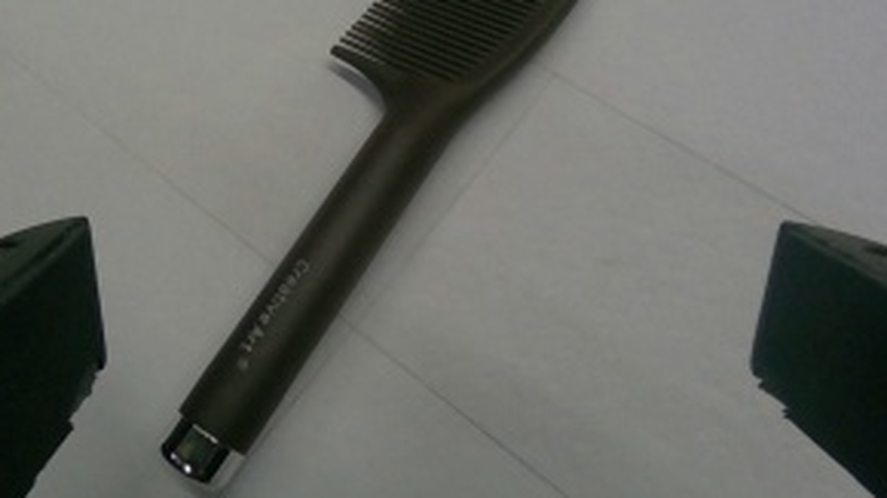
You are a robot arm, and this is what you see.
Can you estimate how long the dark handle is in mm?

The maximum extent of the dark handle is roughly 99 mm.

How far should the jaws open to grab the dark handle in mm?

Side to side, the width of the dark handle is about 17 mm.

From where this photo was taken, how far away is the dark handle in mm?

Relative to the camera, the dark handle sits at a depth of 149 mm.

